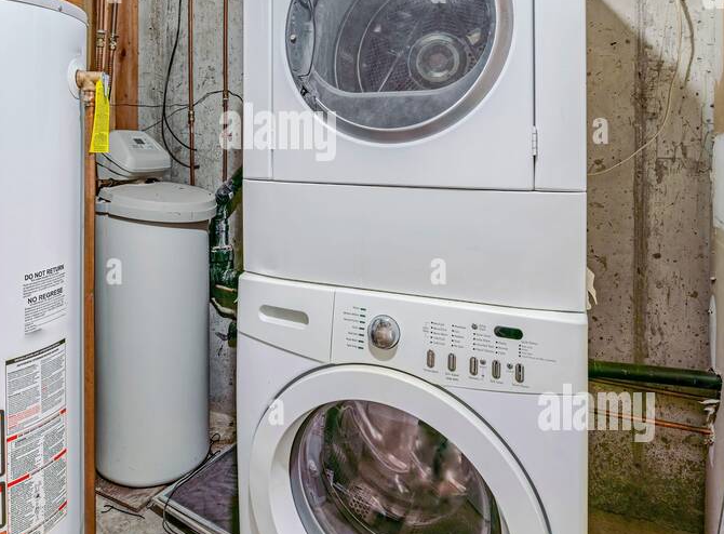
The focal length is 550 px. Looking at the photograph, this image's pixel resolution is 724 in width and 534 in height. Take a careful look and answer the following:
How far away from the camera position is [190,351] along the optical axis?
1968 mm

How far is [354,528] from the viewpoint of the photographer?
4.71 ft

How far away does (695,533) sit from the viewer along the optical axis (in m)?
2.01

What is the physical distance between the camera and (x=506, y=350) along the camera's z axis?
1159 millimetres

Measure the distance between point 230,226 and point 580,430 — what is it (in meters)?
1.36

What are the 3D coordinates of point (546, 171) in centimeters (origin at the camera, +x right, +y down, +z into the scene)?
(35, -20, 112)

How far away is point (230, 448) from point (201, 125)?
4.29 ft

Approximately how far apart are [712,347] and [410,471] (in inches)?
40.5

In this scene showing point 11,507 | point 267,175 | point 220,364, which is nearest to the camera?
point 11,507

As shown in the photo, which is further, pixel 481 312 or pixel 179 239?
pixel 179 239

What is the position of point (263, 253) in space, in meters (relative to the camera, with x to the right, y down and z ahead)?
(-0.26, -0.04, 1.35)

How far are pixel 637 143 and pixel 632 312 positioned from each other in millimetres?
541

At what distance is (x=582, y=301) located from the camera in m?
1.16

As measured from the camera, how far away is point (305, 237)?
4.25ft

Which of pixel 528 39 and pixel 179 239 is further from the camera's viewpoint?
pixel 179 239

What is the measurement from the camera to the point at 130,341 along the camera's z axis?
73.0 inches

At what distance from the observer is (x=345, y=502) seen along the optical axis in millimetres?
1455

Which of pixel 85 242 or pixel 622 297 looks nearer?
pixel 85 242

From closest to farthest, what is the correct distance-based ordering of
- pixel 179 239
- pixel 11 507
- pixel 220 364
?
1. pixel 11 507
2. pixel 179 239
3. pixel 220 364

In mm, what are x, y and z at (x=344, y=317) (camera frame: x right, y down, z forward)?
(-52, 102, 1247)

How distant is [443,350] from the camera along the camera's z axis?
3.88 feet

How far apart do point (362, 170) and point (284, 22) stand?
0.40m

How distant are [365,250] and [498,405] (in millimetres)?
399
